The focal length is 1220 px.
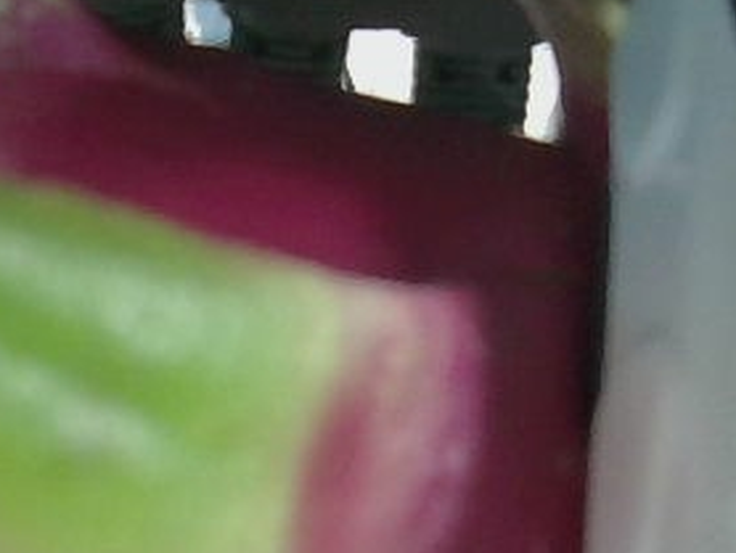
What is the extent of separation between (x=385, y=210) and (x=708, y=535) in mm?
30

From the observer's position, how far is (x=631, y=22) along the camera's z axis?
80 mm

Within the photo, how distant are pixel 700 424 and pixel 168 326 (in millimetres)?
33

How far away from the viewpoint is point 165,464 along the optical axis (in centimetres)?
7.6

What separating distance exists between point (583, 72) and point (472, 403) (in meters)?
0.03

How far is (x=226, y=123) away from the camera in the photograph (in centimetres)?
8.8

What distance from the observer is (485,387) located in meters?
0.08

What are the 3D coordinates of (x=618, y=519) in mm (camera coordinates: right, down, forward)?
(16, 15, 77)

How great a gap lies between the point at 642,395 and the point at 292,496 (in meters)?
0.02

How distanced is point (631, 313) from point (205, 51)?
40 mm

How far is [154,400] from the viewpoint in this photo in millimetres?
76

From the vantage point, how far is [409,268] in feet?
0.27

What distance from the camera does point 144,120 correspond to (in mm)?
87

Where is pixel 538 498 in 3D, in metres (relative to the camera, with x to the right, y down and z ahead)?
(0.012, 0.015, 0.082)

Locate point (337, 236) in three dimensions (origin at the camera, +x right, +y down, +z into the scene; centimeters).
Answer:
(-0.2, -0.3, 8.3)

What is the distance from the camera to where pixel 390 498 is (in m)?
0.08

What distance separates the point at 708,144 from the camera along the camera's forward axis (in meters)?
0.07

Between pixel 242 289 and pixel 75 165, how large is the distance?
0.051ft
